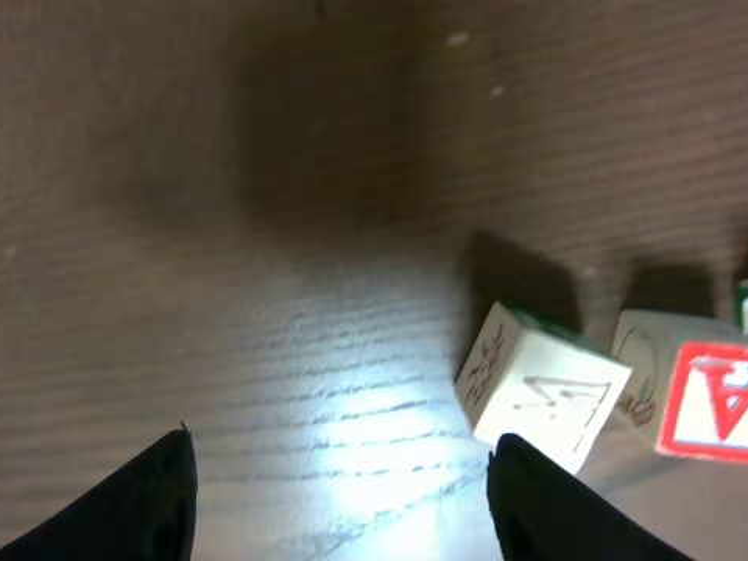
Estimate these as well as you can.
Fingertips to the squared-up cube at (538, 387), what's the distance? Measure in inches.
2.2
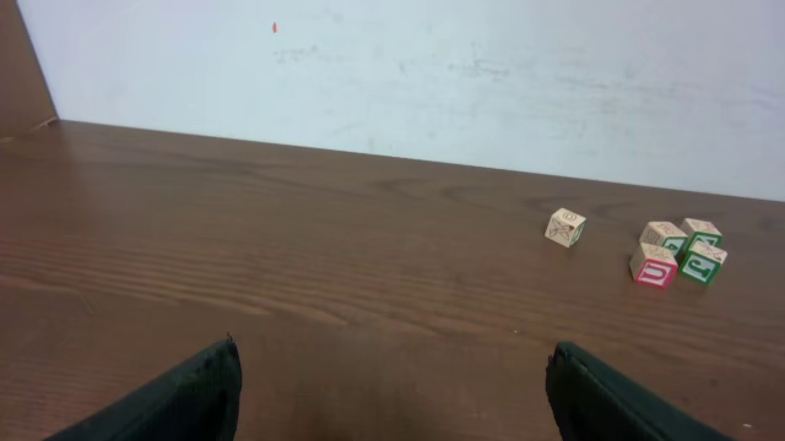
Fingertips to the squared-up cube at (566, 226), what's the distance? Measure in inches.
15.3
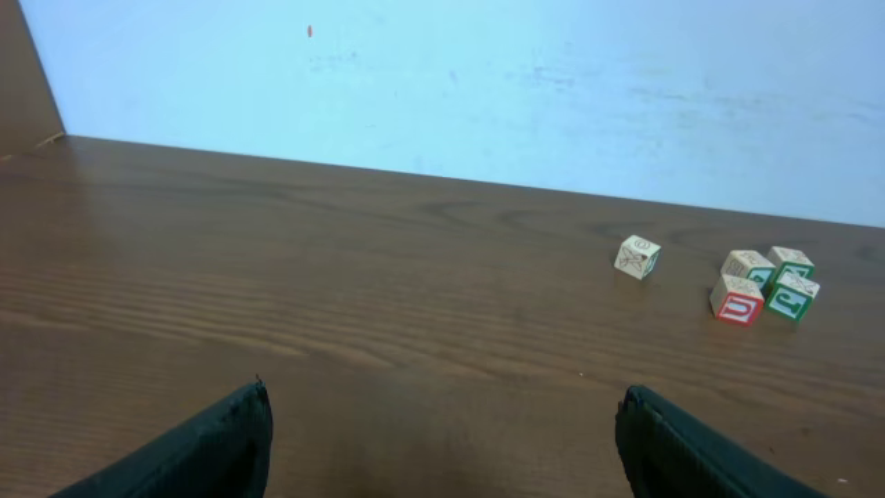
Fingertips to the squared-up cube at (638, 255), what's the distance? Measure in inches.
15.4
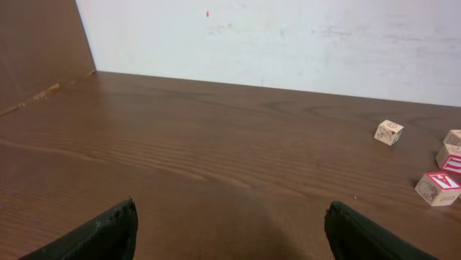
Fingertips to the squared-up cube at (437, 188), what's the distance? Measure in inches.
12.5
